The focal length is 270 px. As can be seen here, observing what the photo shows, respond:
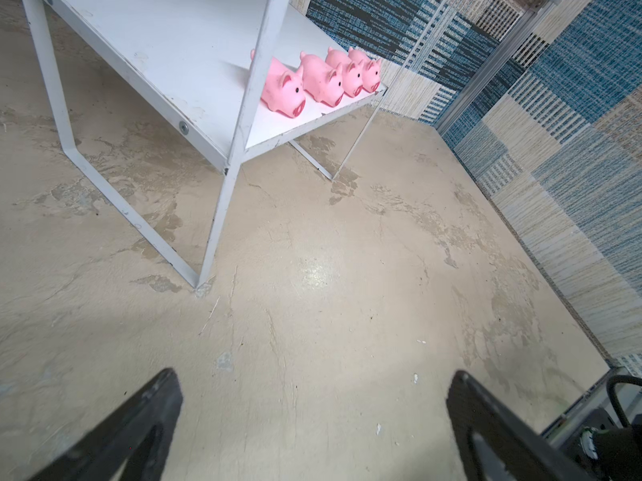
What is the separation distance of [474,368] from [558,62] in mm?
733

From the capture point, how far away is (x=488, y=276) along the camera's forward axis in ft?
1.757

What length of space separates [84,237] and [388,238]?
1.296 feet

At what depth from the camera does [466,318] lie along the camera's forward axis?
17.26 inches

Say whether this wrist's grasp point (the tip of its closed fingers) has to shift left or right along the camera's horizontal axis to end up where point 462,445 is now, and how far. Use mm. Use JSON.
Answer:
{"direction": "right", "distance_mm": 48}

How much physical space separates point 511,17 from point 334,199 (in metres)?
0.714

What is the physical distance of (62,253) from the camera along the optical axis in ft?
0.783

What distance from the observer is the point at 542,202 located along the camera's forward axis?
0.693 metres

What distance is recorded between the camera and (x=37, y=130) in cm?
28.6

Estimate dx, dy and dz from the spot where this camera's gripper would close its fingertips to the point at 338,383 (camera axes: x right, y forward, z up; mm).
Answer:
(20, 194, -93)

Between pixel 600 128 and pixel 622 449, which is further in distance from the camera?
pixel 600 128

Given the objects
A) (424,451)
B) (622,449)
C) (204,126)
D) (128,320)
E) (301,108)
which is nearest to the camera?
(204,126)

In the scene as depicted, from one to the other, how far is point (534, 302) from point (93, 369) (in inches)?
27.97

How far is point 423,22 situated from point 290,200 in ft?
1.870

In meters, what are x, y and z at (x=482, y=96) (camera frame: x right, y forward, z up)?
(0.489, 0.807, 0.409)

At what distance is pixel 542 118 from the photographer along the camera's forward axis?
2.248 ft

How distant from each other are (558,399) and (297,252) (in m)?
0.467

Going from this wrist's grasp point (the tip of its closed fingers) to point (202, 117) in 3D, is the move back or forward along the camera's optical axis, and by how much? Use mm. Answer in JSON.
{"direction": "forward", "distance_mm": 69}

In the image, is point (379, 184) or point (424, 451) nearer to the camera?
point (424, 451)

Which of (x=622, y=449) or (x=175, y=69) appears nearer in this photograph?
(x=175, y=69)

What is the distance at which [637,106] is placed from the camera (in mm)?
551

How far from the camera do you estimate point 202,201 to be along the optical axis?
1.090ft

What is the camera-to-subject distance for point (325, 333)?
1.027 ft

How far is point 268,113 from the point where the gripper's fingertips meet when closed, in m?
0.177

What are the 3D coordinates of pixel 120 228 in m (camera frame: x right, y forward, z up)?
(-0.204, 0.273, 0.012)

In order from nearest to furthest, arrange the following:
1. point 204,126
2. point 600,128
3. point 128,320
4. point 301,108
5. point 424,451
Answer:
point 204,126
point 301,108
point 128,320
point 424,451
point 600,128

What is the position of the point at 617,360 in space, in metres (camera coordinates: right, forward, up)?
(0.636, 0.594, -0.240)
